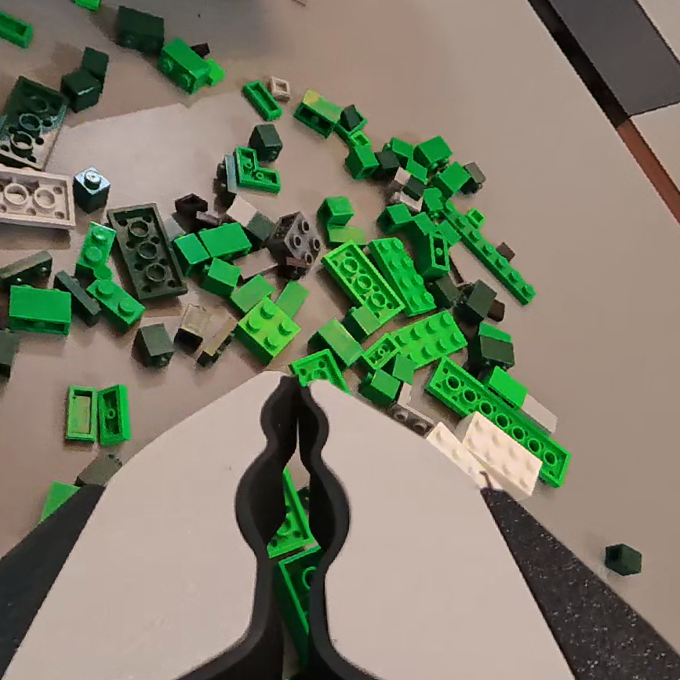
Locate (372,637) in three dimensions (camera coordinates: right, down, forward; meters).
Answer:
(0.003, 0.035, 0.068)

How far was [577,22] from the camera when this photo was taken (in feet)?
1.37

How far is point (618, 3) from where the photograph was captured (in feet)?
1.49

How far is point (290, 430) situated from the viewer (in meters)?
0.12

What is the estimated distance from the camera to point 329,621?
70 mm

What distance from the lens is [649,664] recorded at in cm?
6.7

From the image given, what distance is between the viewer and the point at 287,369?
0.21 meters

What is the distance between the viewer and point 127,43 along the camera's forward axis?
0.787 feet

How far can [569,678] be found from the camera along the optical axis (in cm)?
6.5

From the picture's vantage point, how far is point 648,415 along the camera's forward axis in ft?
0.94
